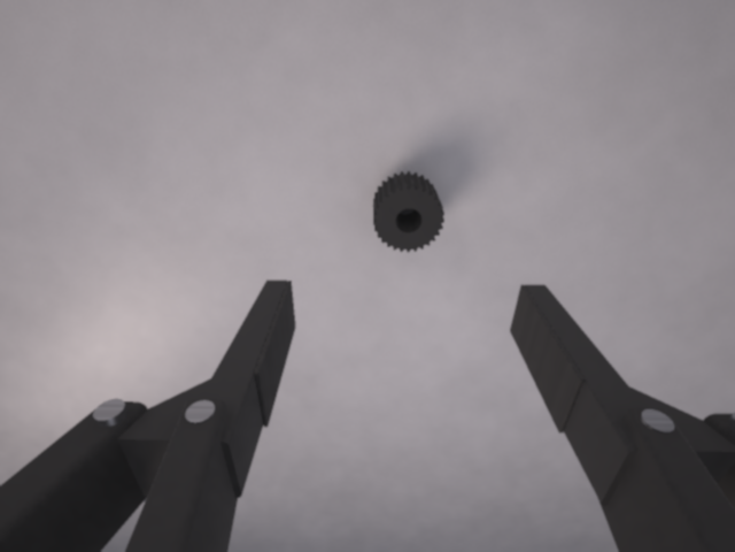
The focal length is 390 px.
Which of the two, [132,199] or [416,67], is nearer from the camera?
[416,67]

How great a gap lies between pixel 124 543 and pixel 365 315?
364 mm

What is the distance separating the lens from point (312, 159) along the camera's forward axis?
18.1 cm

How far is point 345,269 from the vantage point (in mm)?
212

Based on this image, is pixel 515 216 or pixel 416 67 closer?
pixel 416 67

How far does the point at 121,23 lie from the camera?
0.154 m

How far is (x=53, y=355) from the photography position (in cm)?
24.8

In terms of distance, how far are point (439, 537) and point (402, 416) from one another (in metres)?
0.176

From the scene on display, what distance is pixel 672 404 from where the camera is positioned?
0.266 m

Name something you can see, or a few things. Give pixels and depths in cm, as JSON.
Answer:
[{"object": "gear", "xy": [411, 223], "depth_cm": 18.4}]

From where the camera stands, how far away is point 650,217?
195 mm

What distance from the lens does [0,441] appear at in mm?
295

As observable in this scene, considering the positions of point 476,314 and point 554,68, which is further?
point 476,314

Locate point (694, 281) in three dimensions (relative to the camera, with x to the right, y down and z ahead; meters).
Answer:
(0.179, 0.003, 0.214)

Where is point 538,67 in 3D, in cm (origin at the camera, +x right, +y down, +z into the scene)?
(7.0, -8.6, 16.0)

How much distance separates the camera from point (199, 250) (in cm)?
20.7

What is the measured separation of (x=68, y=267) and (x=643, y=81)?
0.294 meters

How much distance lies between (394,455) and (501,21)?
0.281m
